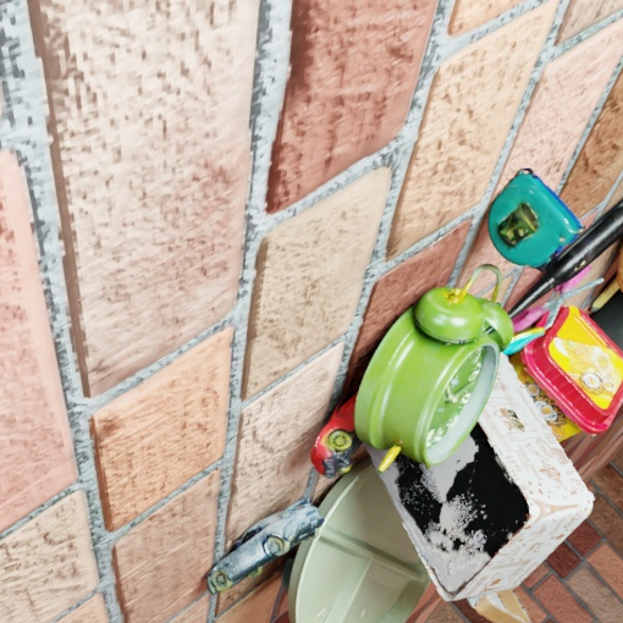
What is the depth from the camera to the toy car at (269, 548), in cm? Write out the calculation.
Opposite edges: (206, 578), (319, 510)
True size across the view: about 11.0 cm
Size in the image = sqrt((319 - 206)^2 + (578 - 510)^2) = 132 px
Focal length: about 1120 px
Distance = focal length * true size / size in the image = 1120 * 11.0 / 132 = 93.3 cm
